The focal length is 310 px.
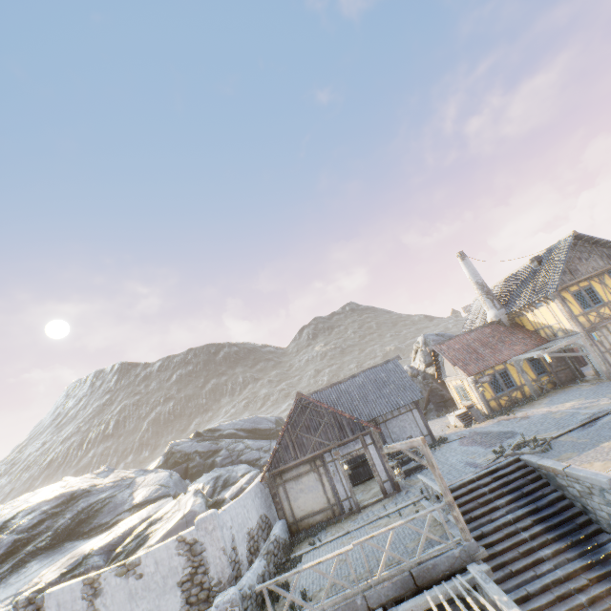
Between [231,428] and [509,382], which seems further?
[231,428]

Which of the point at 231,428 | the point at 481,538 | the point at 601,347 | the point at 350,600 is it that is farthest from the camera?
the point at 231,428

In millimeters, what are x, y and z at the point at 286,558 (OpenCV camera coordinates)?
(-753, 10254, 12359)

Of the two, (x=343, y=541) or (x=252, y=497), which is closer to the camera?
(x=343, y=541)

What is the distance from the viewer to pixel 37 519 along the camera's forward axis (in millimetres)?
18234

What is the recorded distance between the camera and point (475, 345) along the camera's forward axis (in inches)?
908

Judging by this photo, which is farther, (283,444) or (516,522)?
(283,444)

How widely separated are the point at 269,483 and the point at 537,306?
69.1 feet

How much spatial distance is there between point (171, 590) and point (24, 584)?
952 cm

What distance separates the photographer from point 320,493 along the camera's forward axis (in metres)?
14.7

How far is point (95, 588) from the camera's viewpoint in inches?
388

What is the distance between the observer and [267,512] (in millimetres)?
14172

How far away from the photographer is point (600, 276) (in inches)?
792

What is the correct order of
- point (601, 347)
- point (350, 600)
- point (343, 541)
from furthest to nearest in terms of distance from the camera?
point (601, 347)
point (343, 541)
point (350, 600)

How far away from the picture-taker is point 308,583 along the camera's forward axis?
1019 centimetres

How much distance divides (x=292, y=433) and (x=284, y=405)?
204ft

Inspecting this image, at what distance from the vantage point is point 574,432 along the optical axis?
13164 millimetres

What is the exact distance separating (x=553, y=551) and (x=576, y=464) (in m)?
2.91

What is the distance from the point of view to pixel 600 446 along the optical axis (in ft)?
36.7

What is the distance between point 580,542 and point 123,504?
24.4 m

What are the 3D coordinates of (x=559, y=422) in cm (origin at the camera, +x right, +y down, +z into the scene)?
(1239, 569, 1488)

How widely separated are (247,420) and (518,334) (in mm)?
28679

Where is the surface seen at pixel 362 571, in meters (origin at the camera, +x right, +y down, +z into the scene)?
(1.79, 8.39, 9.64)
